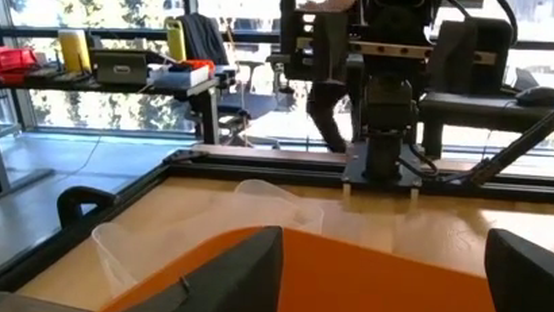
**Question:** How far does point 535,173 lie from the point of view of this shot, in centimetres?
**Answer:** About 70.7 centimetres.

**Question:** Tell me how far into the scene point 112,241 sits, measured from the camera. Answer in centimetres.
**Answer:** Approximately 48.6 centimetres.

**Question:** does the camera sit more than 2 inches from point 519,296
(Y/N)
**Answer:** Y

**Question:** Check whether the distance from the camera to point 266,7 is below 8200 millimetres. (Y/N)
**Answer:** Y

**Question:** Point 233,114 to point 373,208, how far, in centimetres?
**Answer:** Just about 248.0 centimetres.

